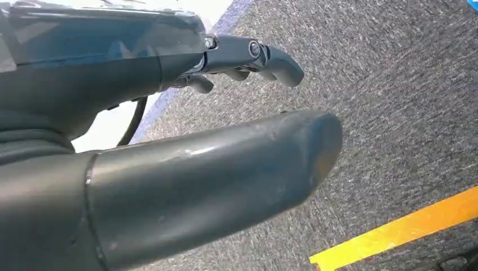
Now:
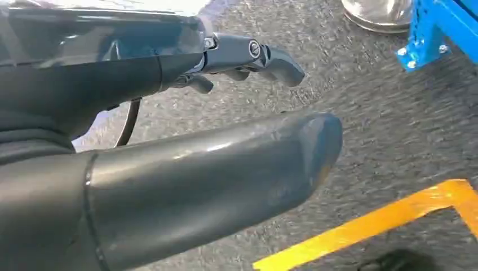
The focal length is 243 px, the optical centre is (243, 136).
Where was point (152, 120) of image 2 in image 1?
[196, 118]
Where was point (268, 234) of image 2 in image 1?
[324, 226]
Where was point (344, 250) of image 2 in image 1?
[418, 242]
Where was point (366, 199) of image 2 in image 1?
[440, 182]
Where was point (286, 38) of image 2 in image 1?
[325, 13]
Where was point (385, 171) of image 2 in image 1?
[464, 148]
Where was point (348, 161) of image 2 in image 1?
[413, 139]
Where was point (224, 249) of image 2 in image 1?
[277, 242]
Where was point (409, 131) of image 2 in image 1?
out of view
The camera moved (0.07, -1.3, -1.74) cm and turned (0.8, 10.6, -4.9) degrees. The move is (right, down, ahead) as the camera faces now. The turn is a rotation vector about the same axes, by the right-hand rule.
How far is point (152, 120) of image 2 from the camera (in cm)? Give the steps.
Match in image 1: (196, 118)
Lens distortion: small
Corrected for the turn = (196, 118) rotated by (-0.8, -10.6, 4.9) degrees = (149, 114)
Parallax in y = 114 - 120 = -6 px, too small to triangulate
Depth by eye ≈ 63.6 cm
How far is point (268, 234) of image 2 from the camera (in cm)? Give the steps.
Match in image 1: (324, 226)
Lens distortion: small
Corrected for the turn = (324, 226) rotated by (-0.8, -10.6, 4.9) degrees = (269, 231)
Parallax in y = 231 - 234 = -3 px, too small to triangulate
Depth by eye ≈ 42.1 cm
